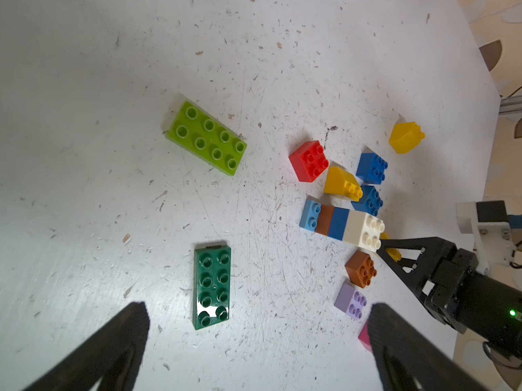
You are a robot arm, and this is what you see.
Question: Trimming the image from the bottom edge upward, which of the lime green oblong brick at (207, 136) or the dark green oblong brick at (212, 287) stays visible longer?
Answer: the lime green oblong brick

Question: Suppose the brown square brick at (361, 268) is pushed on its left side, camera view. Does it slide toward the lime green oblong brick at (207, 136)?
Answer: no

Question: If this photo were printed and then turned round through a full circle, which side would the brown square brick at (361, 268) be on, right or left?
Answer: right

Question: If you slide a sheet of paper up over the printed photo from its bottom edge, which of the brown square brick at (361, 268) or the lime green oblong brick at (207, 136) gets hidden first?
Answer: the brown square brick

